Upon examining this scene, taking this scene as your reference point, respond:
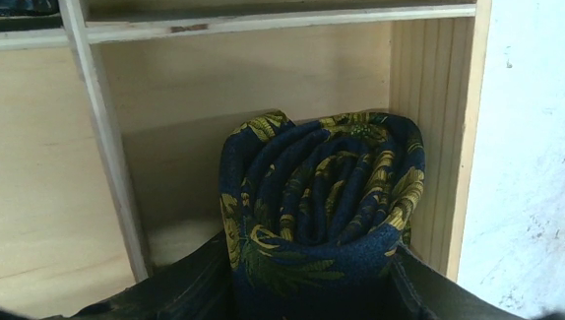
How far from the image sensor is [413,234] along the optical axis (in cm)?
17.9

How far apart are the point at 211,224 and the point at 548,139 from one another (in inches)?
7.61

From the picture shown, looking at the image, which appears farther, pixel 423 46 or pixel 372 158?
pixel 423 46

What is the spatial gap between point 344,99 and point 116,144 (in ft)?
0.306

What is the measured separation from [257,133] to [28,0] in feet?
0.249

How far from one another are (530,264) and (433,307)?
0.244 m

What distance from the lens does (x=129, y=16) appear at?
116 mm

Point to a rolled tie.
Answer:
(319,196)

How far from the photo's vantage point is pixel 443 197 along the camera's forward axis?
0.156 metres

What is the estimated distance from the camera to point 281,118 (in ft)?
0.503

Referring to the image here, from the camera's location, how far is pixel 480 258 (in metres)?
0.245

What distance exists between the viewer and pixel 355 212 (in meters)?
0.109

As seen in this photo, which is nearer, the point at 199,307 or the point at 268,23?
the point at 199,307

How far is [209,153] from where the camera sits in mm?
160

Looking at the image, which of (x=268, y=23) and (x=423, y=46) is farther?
(x=423, y=46)

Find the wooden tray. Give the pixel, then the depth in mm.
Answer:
(427, 88), 153 mm

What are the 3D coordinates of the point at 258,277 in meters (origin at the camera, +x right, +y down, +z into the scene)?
(-0.005, 0.026, 0.094)

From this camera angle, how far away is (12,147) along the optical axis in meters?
0.137

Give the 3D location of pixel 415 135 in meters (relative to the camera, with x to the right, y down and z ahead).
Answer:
(0.045, -0.008, 0.139)
